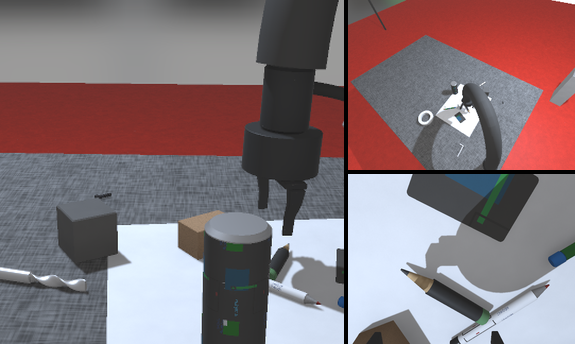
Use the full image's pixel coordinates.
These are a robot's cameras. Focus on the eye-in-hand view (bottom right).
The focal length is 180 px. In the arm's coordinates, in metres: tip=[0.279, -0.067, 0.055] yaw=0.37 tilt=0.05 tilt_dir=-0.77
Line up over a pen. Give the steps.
Pen: at (498, 317)
Going straight down, the gripper lands at: (439, 297)
Error right in the image: about 0.056 m
Error up in the image: about -0.016 m
Image right, in the arm's axes = (cos(yaw), sin(yaw)) = (cos(0.37), sin(0.37)) = (0.932, 0.362)
Image up, in the arm's axes = (-sin(yaw), cos(yaw)) = (-0.362, 0.932)
Move = error right * image right + error up * image up = 0.056 * (0.932, 0.362) + (-0.016) * (-0.362, 0.932) = (0.058, 0.005) m
Goal = tip + move = (0.279, -0.067) + (0.058, 0.005) = (0.337, -0.062) m
Distance to move = sqrt(0.058^2 + 0.005^2) = 0.058 m
Lined up before the move (within 0.02 m)? 0.058 >= 0.02, so no
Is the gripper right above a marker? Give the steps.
Marker: at (450, 298)
Going straight down, the gripper lands at: (439, 297)
Error right in the image: about 0.010 m
Error up in the image: about 0.008 m
Image right, in the arm's axes = (cos(yaw), sin(yaw)) = (cos(0.37), sin(0.37)) = (0.932, 0.362)
Image up, in the arm's axes = (-sin(yaw), cos(yaw)) = (-0.362, 0.932)
Move = error right * image right + error up * image up = 0.010 * (0.932, 0.362) + 0.008 * (-0.362, 0.932) = (0.006, 0.011) m
Goal = tip + move = (0.279, -0.067) + (0.006, 0.011) = (0.285, -0.056) m
Distance to move = sqrt(0.006^2 + 0.011^2) = 0.013 m
Lined up (within 0.02 m)? 0.013 < 0.02, so yes
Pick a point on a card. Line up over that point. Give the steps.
Card: at (475, 193)
Going straight down, the gripper lands at: (439, 297)
Error right in the image: about 0.029 m
Error up in the image: about 0.092 m
Image right, in the arm's axes = (cos(yaw), sin(yaw)) = (cos(0.37), sin(0.37)) = (0.932, 0.362)
Image up, in the arm's axes = (-sin(yaw), cos(yaw)) = (-0.362, 0.932)
Move = error right * image right + error up * image up = 0.029 * (0.932, 0.362) + 0.092 * (-0.362, 0.932) = (-0.006, 0.096) m
Goal = tip + move = (0.279, -0.067) + (-0.006, 0.096) = (0.273, 0.029) m
Distance to move = sqrt((-0.006)^2 + 0.096^2) = 0.096 m
Lined up before the move (within 0.02 m)? 0.096 >= 0.02, so no
